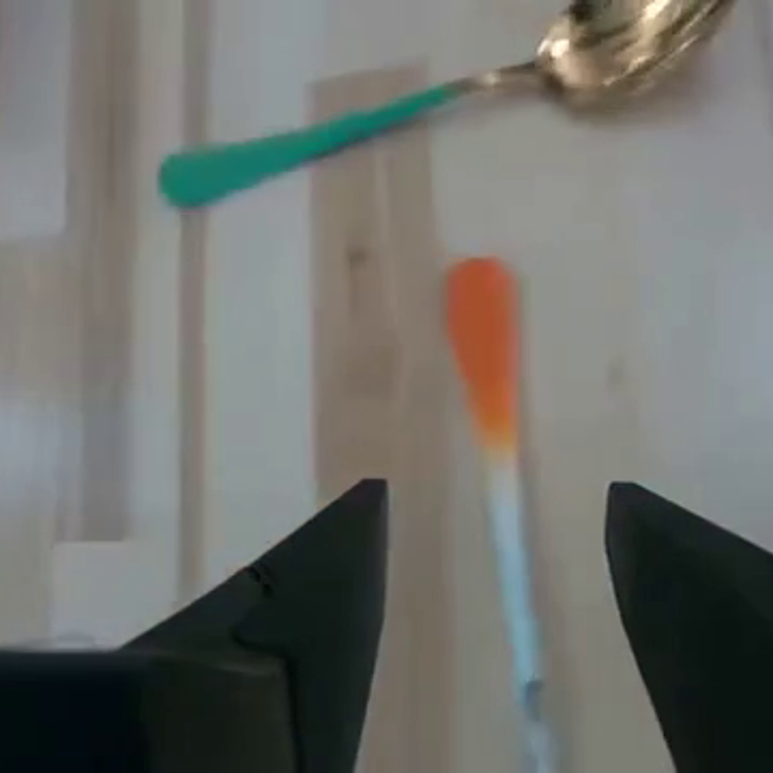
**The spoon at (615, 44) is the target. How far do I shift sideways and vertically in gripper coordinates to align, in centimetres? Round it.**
4 centimetres right, 8 centimetres up

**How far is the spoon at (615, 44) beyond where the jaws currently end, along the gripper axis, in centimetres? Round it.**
~10 centimetres

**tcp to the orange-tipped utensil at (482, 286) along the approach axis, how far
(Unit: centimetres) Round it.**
~10 centimetres

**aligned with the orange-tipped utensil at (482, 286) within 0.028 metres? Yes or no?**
yes

